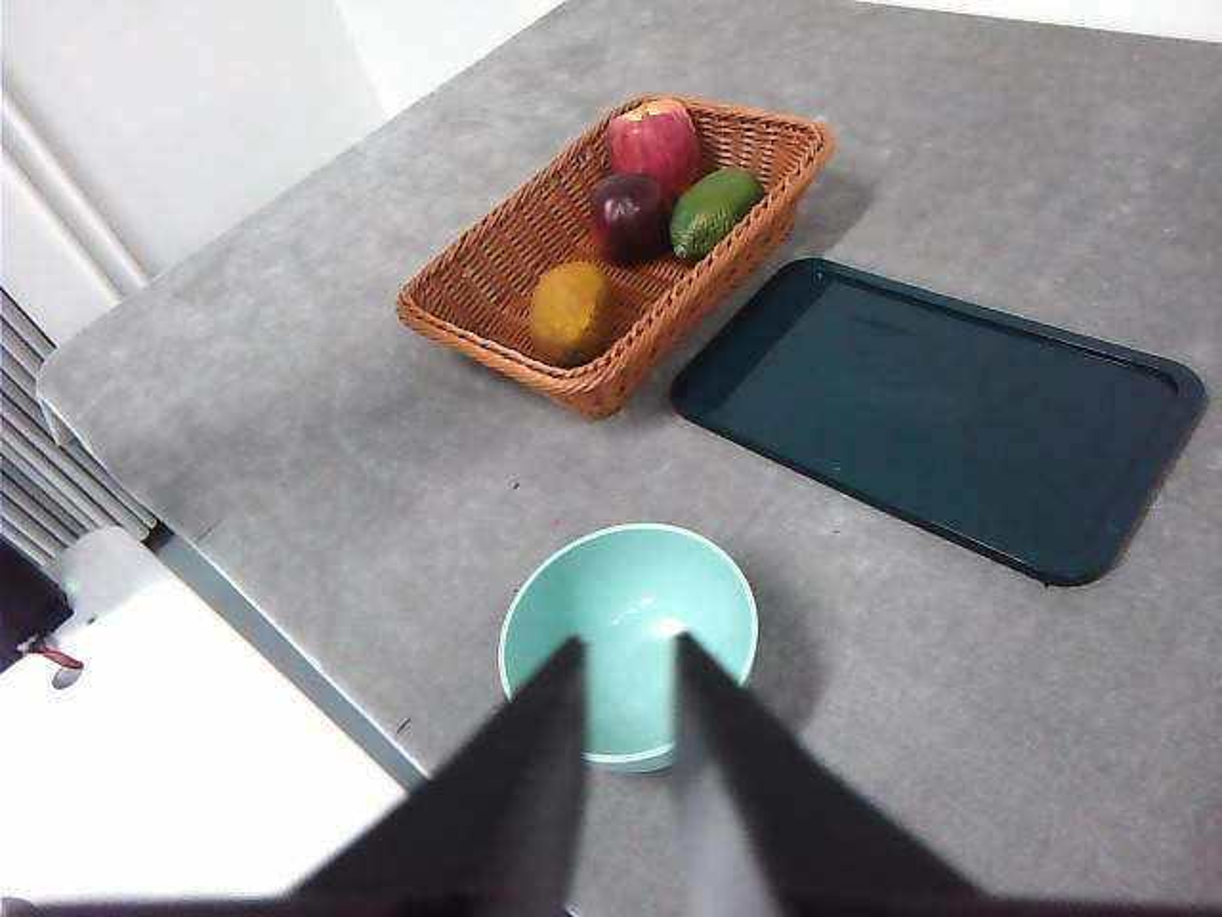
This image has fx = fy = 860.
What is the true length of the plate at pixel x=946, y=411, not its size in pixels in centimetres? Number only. 27.1
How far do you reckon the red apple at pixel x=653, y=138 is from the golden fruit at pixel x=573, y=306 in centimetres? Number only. 16.0
